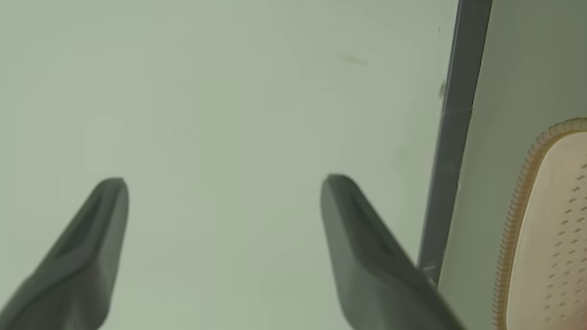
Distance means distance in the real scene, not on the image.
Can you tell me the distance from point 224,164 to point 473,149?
331mm

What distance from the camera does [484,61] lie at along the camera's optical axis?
0.66 m

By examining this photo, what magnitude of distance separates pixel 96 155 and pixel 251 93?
0.691 ft

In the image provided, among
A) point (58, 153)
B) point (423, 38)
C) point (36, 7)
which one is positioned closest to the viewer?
point (36, 7)

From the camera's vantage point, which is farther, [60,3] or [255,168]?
[255,168]

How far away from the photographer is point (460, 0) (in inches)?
26.38

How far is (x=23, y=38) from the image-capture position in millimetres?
478

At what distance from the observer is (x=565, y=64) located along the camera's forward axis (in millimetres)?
548

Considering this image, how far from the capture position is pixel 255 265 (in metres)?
0.64

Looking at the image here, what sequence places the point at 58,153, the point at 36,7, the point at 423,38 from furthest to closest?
the point at 423,38 > the point at 58,153 > the point at 36,7

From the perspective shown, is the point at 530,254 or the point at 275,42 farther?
the point at 275,42

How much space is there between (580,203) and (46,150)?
55.3 centimetres

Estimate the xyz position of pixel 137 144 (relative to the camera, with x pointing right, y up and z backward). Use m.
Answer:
(-0.195, 0.027, -0.599)

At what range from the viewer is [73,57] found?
51.1 cm

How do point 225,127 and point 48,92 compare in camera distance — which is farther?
point 225,127

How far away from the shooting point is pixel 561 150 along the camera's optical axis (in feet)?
1.46

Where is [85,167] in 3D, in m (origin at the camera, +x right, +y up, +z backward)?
(-0.257, -0.003, -0.581)

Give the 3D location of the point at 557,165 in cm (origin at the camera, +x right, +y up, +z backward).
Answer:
(22.0, -0.1, -45.9)

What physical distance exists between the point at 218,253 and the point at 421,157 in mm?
354

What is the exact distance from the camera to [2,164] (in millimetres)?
523

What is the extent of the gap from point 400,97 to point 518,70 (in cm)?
15.7

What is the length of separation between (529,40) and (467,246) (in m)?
0.31

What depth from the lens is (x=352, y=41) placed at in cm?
64.5
